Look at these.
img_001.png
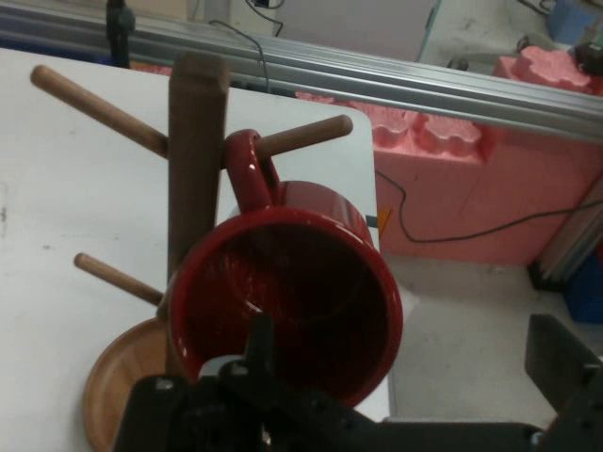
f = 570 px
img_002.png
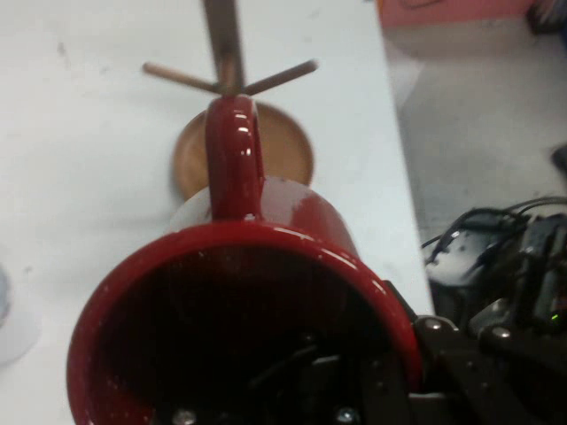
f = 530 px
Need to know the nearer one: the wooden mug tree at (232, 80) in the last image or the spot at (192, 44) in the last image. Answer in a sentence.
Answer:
Pretty sure it's the wooden mug tree at (232, 80) in the last image.
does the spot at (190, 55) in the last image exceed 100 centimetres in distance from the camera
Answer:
No.
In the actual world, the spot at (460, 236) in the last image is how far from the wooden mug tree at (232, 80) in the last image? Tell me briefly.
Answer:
Around 78.0 centimetres.
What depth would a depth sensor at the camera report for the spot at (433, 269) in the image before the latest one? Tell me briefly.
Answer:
140.3 centimetres.
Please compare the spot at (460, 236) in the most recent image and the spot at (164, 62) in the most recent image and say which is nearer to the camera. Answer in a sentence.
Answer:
The spot at (164, 62) in the most recent image is nearer the lens.
